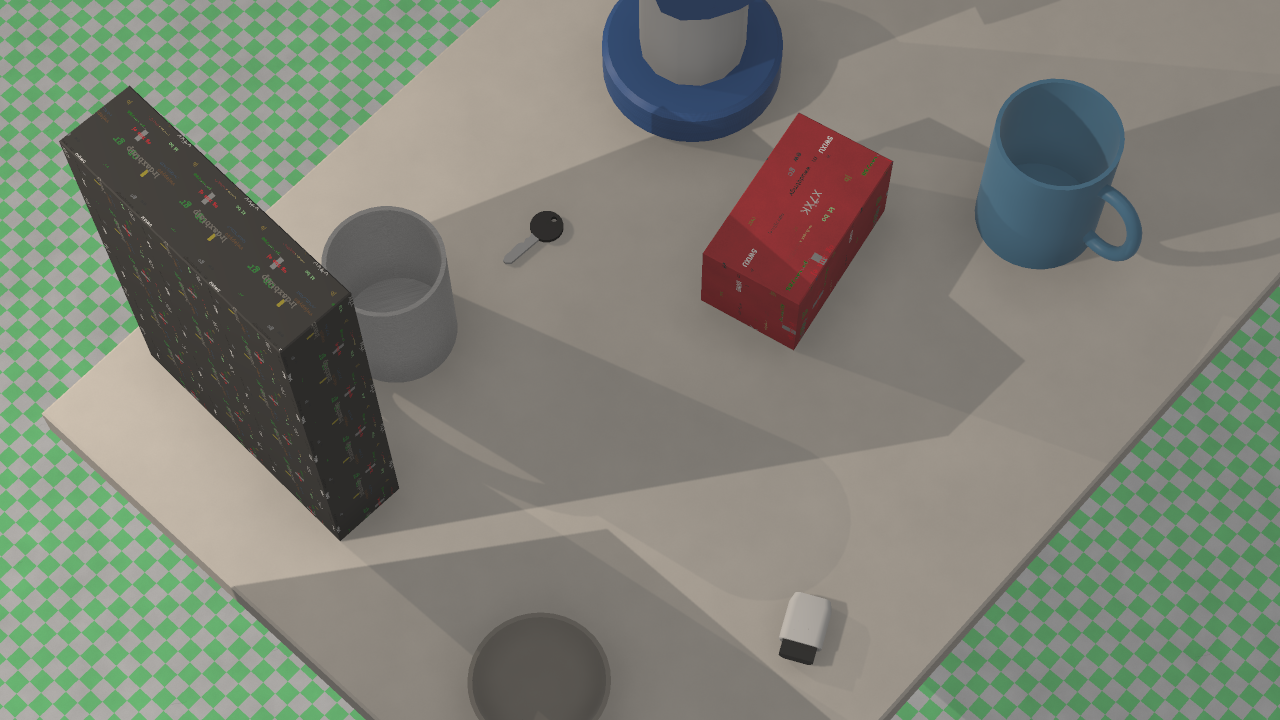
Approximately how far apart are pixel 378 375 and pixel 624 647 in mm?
244

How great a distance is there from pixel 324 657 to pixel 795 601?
0.969ft

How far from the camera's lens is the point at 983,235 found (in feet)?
5.357

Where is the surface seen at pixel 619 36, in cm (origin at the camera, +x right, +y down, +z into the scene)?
(-1.4, -22.2, 166.6)

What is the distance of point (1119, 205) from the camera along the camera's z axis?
154.3 cm

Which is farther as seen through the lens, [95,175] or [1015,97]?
[1015,97]

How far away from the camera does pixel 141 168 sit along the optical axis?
4.405 ft

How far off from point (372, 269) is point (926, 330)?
1.207 ft

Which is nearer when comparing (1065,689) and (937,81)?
(937,81)

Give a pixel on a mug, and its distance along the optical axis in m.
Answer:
[394,279], 1.621 m

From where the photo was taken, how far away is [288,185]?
250.7cm

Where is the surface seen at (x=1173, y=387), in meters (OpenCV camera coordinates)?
(0.349, 0.018, 1.590)

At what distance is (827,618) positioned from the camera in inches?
59.57

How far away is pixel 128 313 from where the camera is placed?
96.27 inches

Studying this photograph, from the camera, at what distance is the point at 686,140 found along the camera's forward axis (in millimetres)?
1664

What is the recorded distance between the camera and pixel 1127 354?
1600 millimetres

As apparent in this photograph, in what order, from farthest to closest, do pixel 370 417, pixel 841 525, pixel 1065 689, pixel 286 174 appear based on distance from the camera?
pixel 286 174 → pixel 1065 689 → pixel 841 525 → pixel 370 417

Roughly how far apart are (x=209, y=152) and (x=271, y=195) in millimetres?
85
